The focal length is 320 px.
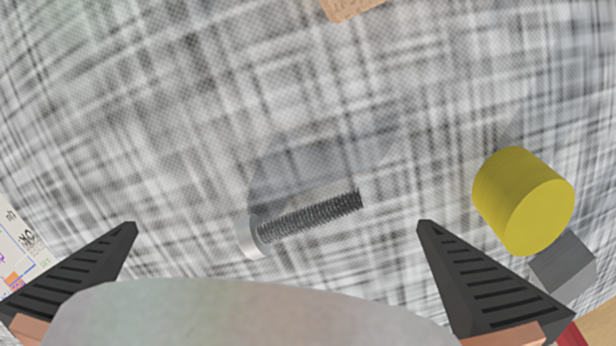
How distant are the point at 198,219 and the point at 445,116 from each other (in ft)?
0.380

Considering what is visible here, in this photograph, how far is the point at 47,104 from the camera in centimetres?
11.0

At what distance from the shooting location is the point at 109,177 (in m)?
0.129

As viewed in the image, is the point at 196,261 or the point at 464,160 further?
the point at 196,261

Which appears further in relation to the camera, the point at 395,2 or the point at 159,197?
the point at 159,197

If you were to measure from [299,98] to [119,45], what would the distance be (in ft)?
0.243

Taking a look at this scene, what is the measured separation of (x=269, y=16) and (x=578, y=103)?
0.489 ft

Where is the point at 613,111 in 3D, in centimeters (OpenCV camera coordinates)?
(16.8, -3.4, 11.7)

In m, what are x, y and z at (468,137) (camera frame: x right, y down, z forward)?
(0.068, -0.015, 0.124)

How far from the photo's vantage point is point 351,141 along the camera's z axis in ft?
0.408

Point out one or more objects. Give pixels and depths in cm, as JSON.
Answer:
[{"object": "cylinder", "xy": [523, 200], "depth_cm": 10.2}, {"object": "block", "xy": [564, 268], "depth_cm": 14.2}, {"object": "bolt", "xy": [293, 223], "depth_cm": 12.5}]

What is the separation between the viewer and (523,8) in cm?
9.7

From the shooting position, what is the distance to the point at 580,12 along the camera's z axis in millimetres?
95

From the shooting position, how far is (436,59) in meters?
0.109

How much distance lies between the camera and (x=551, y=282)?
0.471 ft

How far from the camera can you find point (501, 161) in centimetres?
12.1

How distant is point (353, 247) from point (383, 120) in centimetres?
6.4

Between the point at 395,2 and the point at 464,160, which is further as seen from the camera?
the point at 464,160
